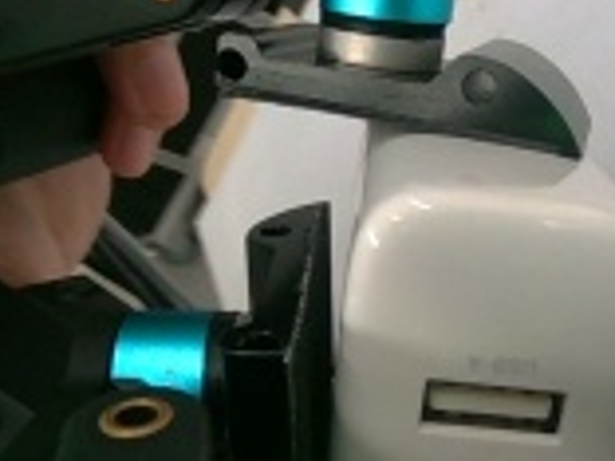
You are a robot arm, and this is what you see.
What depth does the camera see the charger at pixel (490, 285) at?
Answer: 7.4 centimeters or so.
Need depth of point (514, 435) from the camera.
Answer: Estimated at 7.9 centimeters.
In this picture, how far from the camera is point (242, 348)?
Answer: Roughly 7.7 centimeters.
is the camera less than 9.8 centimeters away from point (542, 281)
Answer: yes
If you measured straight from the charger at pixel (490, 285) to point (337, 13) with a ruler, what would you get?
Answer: About 3.8 centimeters, straight-line.
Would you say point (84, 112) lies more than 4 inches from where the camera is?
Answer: yes
